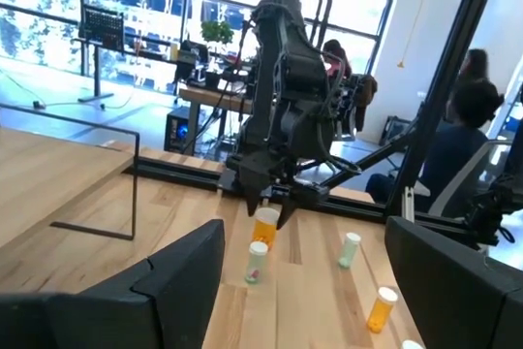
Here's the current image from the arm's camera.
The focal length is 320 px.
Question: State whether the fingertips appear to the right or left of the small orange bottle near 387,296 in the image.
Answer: left

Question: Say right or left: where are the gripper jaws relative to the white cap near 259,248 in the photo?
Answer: right

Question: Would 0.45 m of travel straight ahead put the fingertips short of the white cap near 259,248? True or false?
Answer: False.

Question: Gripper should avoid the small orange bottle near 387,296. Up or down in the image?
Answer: up

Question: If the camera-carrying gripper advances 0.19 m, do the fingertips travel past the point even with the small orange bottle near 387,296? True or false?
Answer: False.

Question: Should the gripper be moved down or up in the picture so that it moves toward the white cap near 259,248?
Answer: down

